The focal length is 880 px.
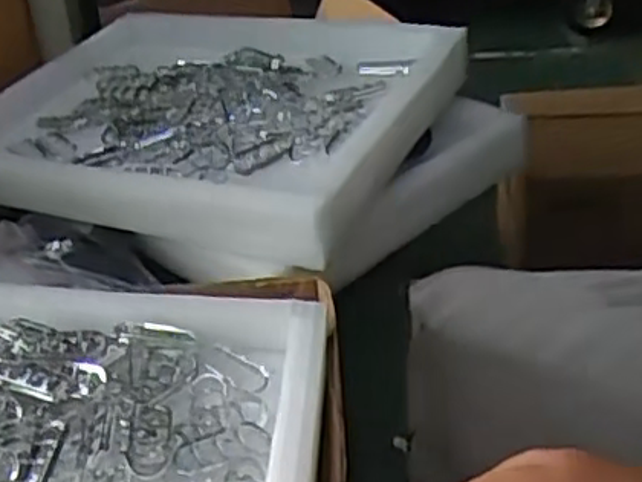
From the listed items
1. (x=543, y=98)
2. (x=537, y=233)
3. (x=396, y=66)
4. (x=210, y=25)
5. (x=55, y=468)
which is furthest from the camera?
(x=543, y=98)

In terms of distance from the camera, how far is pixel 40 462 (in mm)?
417

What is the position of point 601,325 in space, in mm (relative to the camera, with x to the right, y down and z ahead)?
(327, 99, 1069)

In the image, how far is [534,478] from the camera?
22.0cm

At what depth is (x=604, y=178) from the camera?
5.022 feet

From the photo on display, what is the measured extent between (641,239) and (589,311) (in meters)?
0.581

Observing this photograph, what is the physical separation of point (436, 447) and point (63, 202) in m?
0.559

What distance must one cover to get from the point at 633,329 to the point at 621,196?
53.2cm

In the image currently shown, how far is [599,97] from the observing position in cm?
178.4

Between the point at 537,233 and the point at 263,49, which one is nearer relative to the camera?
the point at 263,49

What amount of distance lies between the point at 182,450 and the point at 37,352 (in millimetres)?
103

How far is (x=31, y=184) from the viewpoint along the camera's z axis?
0.639 m

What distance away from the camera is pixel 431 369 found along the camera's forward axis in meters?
1.013

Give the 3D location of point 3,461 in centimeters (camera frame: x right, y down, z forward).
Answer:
(-15.4, 10.7, 41.4)

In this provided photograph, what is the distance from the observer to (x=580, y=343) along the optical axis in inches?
41.07

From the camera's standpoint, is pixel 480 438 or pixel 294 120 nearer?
pixel 294 120

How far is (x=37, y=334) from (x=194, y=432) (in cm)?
11.5

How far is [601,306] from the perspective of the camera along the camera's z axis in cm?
109.7

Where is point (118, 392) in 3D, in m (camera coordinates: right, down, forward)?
(-0.107, 0.080, 0.456)

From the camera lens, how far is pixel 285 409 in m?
0.422

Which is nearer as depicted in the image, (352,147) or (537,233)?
(352,147)

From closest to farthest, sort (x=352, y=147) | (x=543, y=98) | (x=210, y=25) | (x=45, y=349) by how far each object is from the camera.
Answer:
(x=45, y=349) < (x=352, y=147) < (x=210, y=25) < (x=543, y=98)

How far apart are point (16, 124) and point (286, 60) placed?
23.2cm
